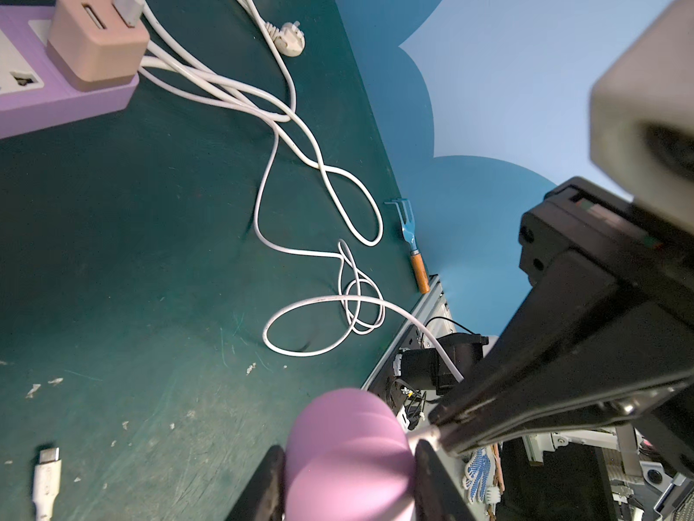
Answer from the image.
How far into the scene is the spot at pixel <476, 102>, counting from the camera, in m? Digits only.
0.573
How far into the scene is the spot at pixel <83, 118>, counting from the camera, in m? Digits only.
0.218
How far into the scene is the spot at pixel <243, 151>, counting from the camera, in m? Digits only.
0.328
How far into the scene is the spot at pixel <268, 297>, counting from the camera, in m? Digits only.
0.309
